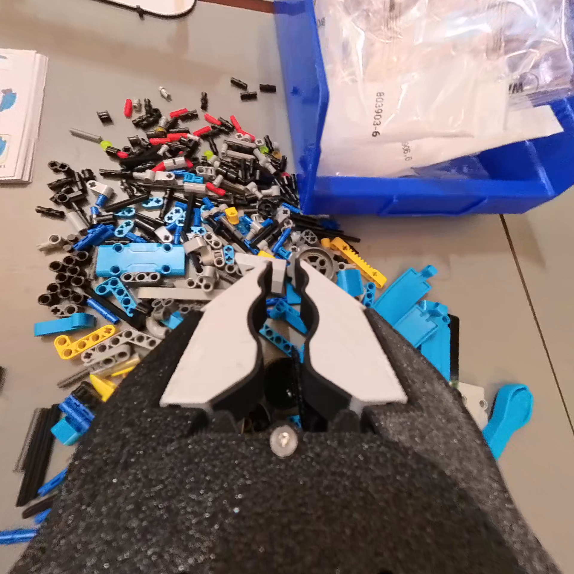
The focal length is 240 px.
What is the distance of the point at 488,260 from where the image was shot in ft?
0.75

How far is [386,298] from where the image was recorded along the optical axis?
198 millimetres

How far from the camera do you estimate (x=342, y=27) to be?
6.72 inches

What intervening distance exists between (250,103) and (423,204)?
0.611 feet

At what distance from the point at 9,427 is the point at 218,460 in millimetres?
178

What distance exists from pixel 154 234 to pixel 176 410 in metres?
0.15

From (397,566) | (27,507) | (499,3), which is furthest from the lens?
(499,3)

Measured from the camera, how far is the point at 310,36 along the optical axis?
124 mm

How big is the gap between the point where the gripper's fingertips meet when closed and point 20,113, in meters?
0.24

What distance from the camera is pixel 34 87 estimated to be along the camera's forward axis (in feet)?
0.64

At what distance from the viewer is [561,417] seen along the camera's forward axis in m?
0.20

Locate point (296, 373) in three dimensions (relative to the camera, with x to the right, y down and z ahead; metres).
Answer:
(0.006, 0.056, 0.155)

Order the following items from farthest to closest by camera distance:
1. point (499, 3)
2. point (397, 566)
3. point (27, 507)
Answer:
point (499, 3) > point (27, 507) > point (397, 566)

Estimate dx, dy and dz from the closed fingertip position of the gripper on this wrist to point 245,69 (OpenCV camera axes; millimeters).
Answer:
(-41, -203, 90)

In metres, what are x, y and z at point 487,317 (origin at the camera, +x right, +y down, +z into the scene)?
(0.176, 0.027, 0.212)

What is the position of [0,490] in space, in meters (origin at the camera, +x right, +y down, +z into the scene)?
(-0.156, 0.111, 0.131)

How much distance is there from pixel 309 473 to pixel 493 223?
0.30 m

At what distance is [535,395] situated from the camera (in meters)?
0.20

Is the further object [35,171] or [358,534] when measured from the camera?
[35,171]

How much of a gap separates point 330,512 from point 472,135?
0.20m

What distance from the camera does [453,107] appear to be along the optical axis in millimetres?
145

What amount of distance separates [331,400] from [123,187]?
0.687ft

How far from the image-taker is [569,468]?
0.19 m

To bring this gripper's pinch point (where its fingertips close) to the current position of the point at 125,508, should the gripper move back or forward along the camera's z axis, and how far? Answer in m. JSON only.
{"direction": "back", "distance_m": 0.110}

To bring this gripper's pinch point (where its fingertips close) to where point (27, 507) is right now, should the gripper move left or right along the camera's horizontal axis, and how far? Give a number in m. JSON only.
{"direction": "left", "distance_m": 0.141}

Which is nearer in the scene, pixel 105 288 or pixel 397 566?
pixel 397 566

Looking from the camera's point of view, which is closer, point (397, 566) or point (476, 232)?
point (397, 566)
